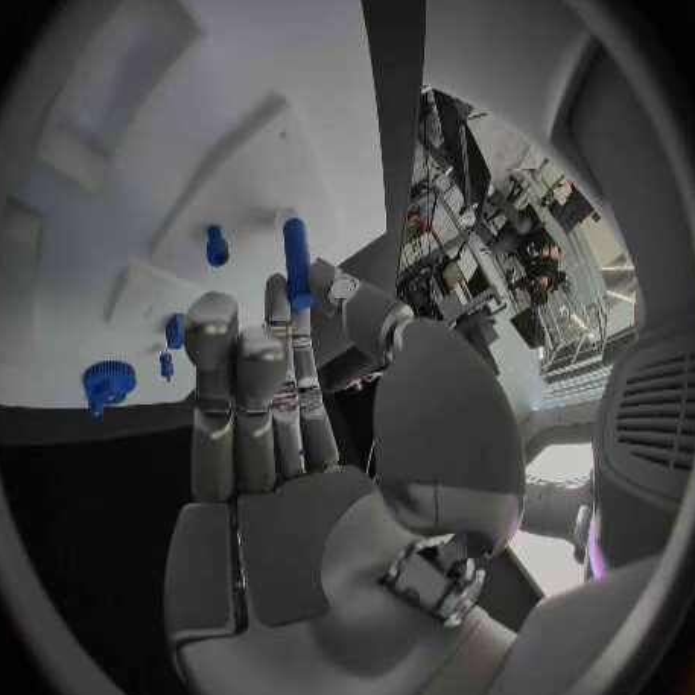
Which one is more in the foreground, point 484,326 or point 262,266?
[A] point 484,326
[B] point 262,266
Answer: B
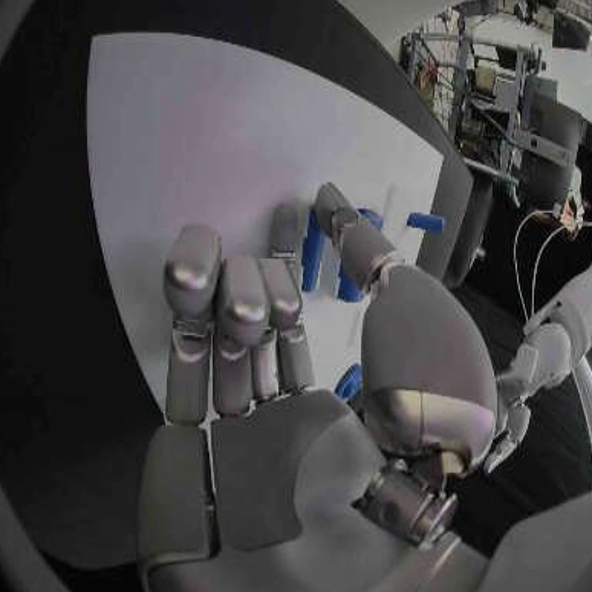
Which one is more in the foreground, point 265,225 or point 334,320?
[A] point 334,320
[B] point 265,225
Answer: B
